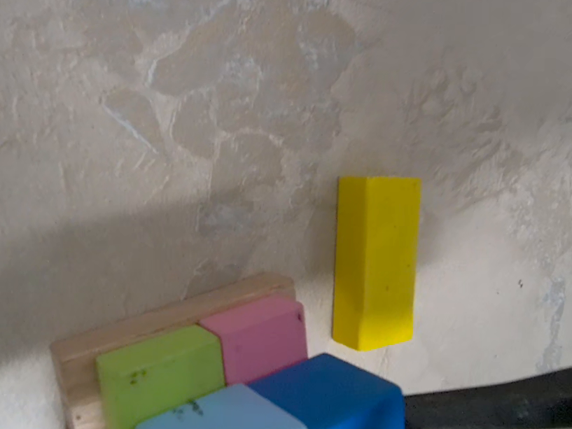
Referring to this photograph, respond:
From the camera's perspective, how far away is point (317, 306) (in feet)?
0.594

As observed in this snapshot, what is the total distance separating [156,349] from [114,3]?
3.46 inches

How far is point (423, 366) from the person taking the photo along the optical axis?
0.224 m

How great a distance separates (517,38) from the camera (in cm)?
25.1

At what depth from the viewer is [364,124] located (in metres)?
0.190

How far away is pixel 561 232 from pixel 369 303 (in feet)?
0.582

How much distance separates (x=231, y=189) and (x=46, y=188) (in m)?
0.057

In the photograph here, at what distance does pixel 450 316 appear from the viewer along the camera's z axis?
0.771 feet

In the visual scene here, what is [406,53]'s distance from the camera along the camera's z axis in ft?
0.662

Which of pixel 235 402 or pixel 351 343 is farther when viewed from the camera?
pixel 351 343

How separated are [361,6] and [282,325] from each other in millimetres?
117

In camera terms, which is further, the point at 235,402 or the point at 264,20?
the point at 264,20

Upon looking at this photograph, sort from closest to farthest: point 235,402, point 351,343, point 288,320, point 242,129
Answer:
point 235,402 < point 288,320 < point 242,129 < point 351,343

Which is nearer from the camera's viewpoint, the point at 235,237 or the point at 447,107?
the point at 235,237

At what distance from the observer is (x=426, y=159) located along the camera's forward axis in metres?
0.215

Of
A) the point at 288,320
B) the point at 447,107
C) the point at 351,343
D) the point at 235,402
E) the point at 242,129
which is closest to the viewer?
the point at 235,402

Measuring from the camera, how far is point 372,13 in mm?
189

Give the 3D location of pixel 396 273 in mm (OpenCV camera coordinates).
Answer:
(41, 22, 185)

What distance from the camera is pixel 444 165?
0.731 ft

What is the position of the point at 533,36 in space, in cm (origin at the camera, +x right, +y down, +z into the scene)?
(12.3, -8.3, 26.0)

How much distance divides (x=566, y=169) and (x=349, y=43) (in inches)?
7.09

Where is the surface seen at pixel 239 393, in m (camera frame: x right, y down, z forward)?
(-0.013, 0.043, 0.117)

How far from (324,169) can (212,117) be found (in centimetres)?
4.9
